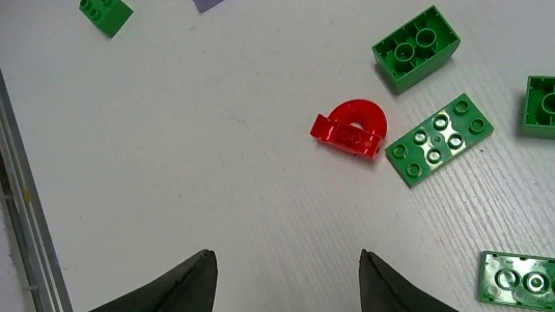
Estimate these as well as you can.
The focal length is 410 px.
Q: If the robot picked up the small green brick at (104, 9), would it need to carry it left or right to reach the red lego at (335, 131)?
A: right
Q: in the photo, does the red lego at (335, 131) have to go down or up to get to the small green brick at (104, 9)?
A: up
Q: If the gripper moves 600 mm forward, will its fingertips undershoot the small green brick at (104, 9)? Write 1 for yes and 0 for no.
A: 0
